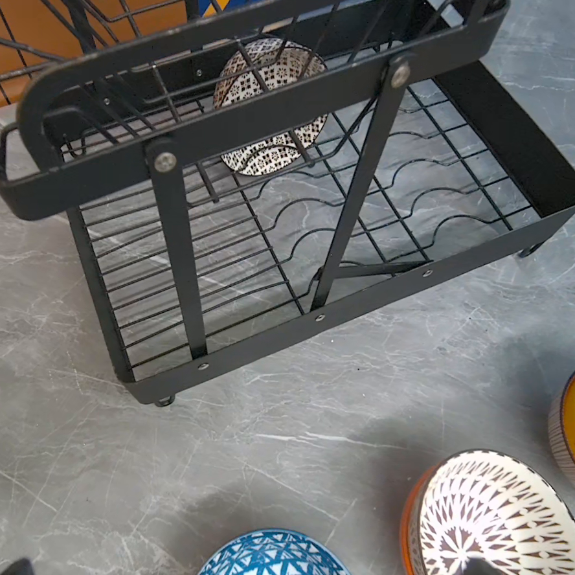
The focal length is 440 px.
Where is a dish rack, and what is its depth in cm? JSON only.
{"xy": [228, 261], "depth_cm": 41.2}
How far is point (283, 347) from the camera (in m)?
0.355
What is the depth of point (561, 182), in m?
0.382
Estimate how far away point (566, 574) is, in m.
0.272
